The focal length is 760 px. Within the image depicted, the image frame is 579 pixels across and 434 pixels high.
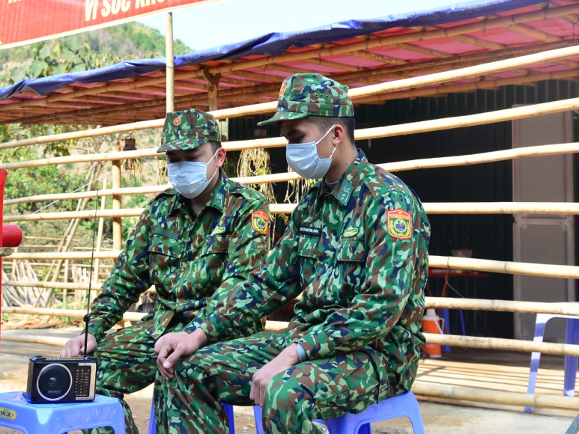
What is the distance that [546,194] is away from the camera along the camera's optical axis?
7.21 m

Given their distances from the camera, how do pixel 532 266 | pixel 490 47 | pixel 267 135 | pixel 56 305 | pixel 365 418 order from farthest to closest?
pixel 56 305
pixel 267 135
pixel 490 47
pixel 532 266
pixel 365 418

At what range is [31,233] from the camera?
1552cm

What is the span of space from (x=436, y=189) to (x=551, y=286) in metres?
1.45

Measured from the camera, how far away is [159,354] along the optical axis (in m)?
2.51

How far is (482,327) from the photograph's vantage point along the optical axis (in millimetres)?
7568

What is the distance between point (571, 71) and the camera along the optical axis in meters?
5.73

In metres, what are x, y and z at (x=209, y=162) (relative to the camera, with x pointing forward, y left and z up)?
(2.97, 0.32, 0.21)

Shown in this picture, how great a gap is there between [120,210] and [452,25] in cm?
273

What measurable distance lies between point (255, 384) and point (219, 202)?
0.97 m

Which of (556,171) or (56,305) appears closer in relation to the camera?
(556,171)

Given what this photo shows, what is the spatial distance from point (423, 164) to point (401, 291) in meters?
2.37

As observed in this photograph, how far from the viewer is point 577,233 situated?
24.3 feet

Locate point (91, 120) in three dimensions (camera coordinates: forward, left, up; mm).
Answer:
(7941, 2087, 1020)

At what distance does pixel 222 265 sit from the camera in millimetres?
2895

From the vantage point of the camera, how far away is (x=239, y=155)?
7.75 m

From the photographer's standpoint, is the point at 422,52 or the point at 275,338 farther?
the point at 422,52

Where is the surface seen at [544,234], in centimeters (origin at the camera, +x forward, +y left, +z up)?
(731, -247, -17)

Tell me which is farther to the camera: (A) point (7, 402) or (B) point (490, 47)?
(B) point (490, 47)

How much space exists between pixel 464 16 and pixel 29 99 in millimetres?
4135

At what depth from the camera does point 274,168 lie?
8246 mm

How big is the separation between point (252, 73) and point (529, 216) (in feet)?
10.2

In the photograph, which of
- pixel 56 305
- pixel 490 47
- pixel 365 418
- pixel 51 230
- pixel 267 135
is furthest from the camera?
pixel 51 230
